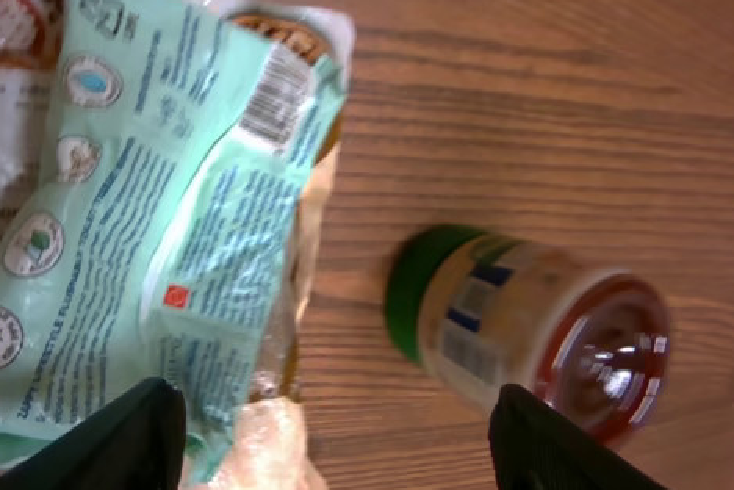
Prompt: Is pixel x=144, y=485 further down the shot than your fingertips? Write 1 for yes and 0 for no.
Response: 1

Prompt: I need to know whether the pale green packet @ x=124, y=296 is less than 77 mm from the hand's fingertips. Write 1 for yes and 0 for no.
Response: 1

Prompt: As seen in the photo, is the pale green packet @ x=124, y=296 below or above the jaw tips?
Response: above

